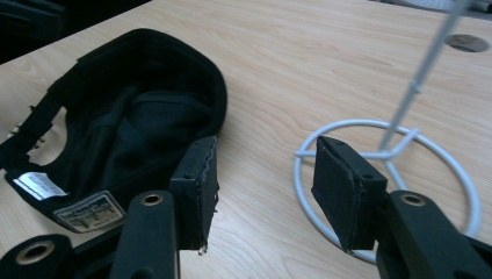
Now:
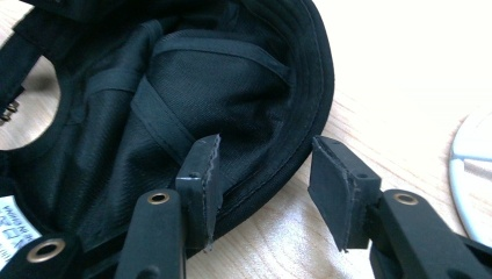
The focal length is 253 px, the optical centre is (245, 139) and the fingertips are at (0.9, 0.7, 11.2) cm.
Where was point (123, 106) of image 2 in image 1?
[111, 135]
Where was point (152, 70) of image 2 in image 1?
[130, 113]
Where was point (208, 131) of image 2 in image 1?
[161, 145]
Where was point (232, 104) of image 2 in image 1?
[176, 129]
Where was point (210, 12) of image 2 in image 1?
[169, 80]
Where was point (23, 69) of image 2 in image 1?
[51, 115]
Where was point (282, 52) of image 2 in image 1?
[209, 103]
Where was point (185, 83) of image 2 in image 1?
[149, 119]
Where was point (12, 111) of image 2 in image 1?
[41, 141]
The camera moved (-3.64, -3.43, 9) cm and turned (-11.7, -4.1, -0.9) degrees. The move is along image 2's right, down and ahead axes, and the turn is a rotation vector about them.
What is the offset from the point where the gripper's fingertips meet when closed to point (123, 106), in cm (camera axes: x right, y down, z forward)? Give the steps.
Same point in image 1: (111, 135)
Lens distortion: small, but the point shifts too little to triangulate reliably
Depth ≈ 13.3 cm
Right of the camera = (x - centre x) × depth / focal length = (123 - 245) × 13.3 / 253 = -6.4 cm
Down from the camera = (y - centre y) × depth / focal length = (106 - 139) × 13.3 / 253 = -1.7 cm
From the fingertips = (right, down, depth) - fingertips = (-6.4, -1.7, 13.3) - (0.9, 0.7, 11.2) = (-7.3, -2.4, 2.1) cm
Between the fingers? no
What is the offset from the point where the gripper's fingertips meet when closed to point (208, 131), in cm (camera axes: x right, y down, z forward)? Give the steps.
Same point in image 1: (161, 145)
Lens distortion: small
Without the rotation = (161, 145) rotated by (11.7, 4.1, 0.9) degrees = (180, 92)
Disparity in y = 92 - 131 = -39 px
Pixels from centre = 92 - 139 = -47 px
Depth = (focal length × move down - pixels from centre × move ahead) / disparity = (253 × (-3.43) - (-47) × 9) / (-39) = (-867.79 - (-423)) / (-39) = -444.79 / (-39) = 11.4 cm
Right of the camera = (x - centre x) × depth / focal length = (208 - 245) × 11.4 / 253 = -1.7 cm
Down from the camera = (y - centre y) × depth / focal length = (131 - 139) × 11.4 / 253 = -0.4 cm
From the fingertips = (right, down, depth) - fingertips = (-1.7, -0.4, 11.4) - (0.9, 0.7, 11.2) = (-2.6, -1.1, 0.2) cm
Between the fingers? maybe
